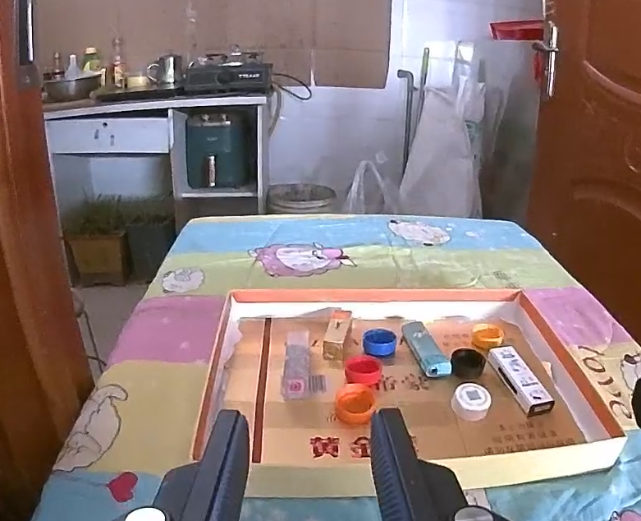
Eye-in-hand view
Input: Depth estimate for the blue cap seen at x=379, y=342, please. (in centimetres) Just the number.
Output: 45.5
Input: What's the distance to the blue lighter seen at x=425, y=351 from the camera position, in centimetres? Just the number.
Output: 42.4
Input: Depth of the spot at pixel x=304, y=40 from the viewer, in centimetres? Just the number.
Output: 208.6
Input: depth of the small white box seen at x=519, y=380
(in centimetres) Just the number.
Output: 38.4
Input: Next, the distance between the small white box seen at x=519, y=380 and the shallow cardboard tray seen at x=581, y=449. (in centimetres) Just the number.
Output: 9.9
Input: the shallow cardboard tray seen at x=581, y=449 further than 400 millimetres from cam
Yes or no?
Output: no
